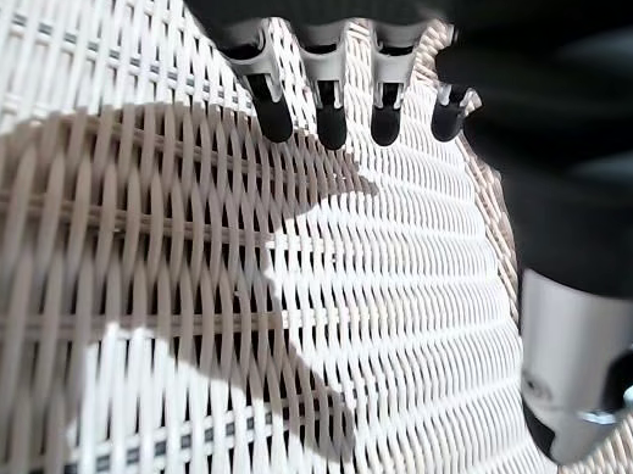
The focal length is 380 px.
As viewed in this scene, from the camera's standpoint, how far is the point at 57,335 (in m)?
0.08

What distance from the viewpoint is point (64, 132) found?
10.0cm

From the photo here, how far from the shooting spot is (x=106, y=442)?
84 millimetres

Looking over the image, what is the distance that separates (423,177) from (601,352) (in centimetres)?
17.8

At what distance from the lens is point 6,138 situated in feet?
0.30

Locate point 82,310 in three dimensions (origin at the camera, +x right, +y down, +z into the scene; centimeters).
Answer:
(-5.2, 1.6, 8.9)

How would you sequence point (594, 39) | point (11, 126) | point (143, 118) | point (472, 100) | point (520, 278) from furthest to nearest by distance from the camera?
point (472, 100) > point (143, 118) > point (11, 126) > point (520, 278) > point (594, 39)

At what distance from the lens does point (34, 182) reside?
0.09m

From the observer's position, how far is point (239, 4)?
7.6cm

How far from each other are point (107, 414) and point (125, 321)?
20mm

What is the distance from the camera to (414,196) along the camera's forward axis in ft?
0.71

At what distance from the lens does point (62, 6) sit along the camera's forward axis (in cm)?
11.2

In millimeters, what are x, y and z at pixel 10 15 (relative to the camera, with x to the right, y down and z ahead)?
(-77, -56, 101)

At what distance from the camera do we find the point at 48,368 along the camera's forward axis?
8.2 centimetres

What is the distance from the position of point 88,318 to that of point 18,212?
0.090 ft

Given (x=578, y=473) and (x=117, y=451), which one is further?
(x=578, y=473)

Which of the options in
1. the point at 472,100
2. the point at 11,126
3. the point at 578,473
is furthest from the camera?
the point at 578,473

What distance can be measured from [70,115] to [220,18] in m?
0.05

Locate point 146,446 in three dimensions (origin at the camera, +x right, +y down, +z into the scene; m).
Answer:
(-0.038, 0.047, 0.088)

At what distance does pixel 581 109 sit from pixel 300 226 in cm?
11.4

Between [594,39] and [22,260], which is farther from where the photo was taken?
[22,260]

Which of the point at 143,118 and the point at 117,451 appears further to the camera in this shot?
the point at 143,118
